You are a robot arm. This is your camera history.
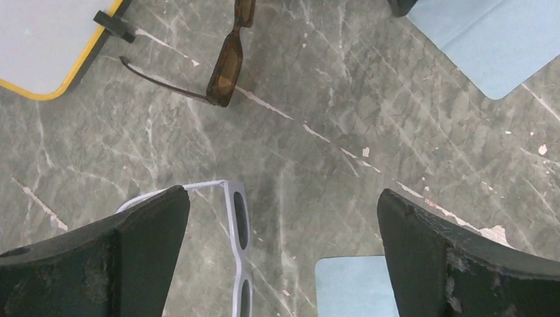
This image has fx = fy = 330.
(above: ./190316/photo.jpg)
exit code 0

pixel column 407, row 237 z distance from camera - 10.8 centimetres
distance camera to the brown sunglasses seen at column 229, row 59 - 31.3 centimetres
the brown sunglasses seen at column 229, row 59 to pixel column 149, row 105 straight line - 11.2 centimetres
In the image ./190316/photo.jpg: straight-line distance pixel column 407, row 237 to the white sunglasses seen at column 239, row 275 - 19.6 centimetres
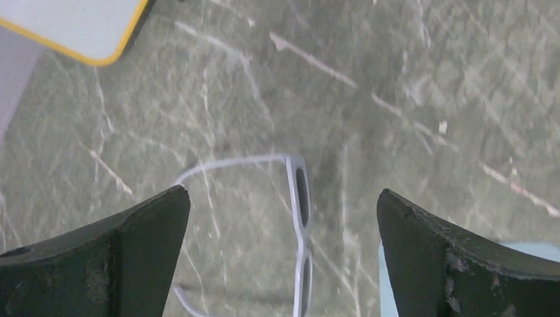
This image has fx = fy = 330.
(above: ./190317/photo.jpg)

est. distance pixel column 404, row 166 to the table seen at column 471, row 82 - 8.3 centimetres
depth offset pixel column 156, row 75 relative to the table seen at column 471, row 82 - 11.4 centimetres
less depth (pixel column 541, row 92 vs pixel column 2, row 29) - pixel column 541, row 92
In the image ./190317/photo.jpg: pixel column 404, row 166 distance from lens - 27.0 centimetres
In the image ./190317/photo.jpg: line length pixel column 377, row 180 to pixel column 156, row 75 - 25.7 centimetres
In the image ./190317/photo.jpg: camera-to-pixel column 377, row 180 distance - 27.8 centimetres
